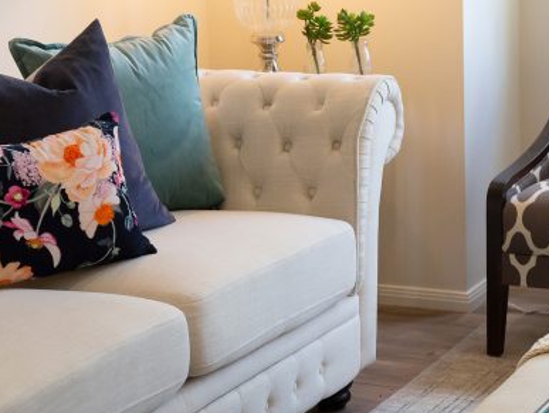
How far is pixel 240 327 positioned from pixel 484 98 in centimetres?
177

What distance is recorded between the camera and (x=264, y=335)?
9.39ft

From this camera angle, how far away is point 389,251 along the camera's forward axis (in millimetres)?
4319

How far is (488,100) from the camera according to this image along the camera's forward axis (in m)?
4.30

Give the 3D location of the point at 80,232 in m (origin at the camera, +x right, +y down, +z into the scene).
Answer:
(-0.39, 0.05, 2.74)

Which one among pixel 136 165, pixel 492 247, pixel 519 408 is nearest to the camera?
pixel 519 408

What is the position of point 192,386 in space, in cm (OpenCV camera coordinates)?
(-16, 35, 269)

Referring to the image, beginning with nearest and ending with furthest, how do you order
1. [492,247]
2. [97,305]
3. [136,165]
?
[97,305] < [136,165] < [492,247]

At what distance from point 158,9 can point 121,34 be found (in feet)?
0.76

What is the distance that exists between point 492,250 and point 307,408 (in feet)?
2.59

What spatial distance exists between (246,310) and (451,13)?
1.64m

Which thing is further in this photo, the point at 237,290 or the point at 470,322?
the point at 470,322

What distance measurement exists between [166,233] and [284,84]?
60 centimetres

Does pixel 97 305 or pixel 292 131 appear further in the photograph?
pixel 292 131

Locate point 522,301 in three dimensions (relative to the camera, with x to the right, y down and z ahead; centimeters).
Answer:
(78, 30, 426)

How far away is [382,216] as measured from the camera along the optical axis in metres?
4.32

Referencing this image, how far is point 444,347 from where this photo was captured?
3.86 m

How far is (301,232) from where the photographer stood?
10.2ft

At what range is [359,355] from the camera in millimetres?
3374

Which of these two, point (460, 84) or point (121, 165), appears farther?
point (460, 84)

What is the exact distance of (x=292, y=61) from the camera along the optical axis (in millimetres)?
4433

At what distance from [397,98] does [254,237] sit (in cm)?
65

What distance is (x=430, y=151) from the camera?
4.20 metres
